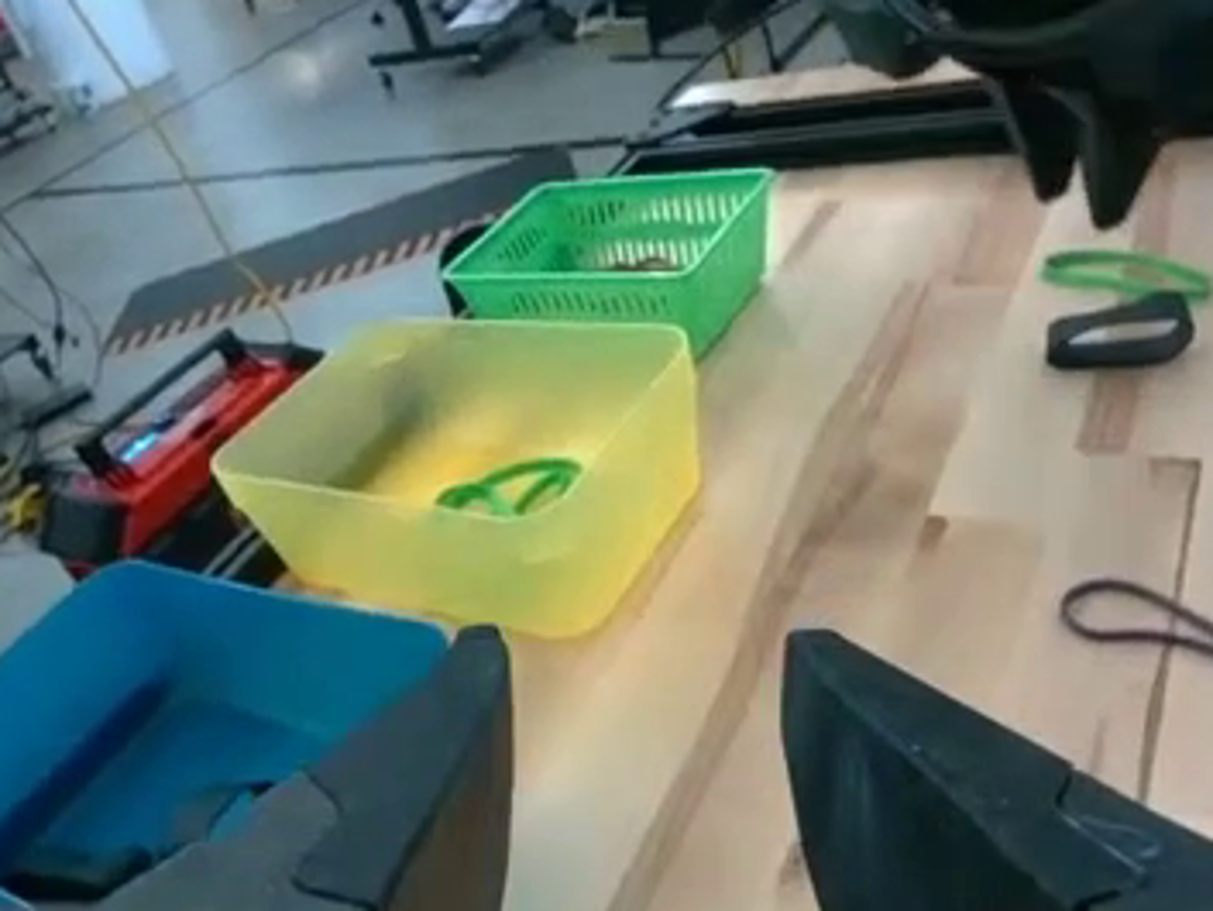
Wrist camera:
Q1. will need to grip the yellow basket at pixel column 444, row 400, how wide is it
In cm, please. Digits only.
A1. 20.5

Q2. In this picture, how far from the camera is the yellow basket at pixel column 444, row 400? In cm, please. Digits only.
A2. 55.4

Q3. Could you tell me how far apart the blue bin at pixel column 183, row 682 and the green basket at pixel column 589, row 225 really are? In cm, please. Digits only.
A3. 35.3

